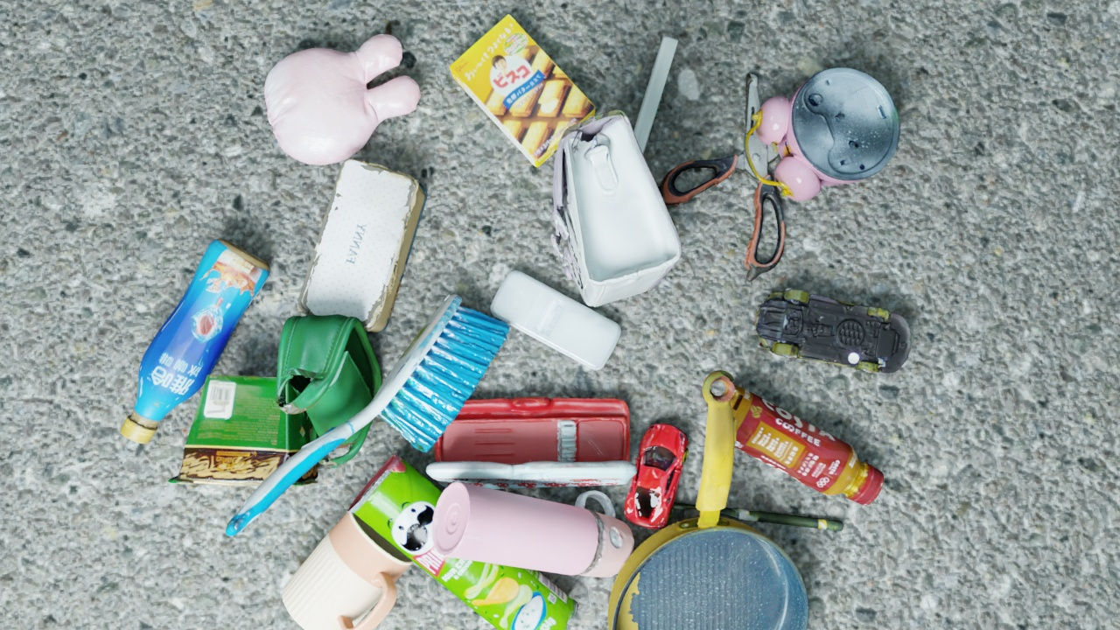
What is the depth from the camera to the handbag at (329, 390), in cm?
77.4
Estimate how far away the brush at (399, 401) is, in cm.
73.8
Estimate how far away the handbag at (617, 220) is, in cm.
76.0
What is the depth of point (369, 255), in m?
0.798
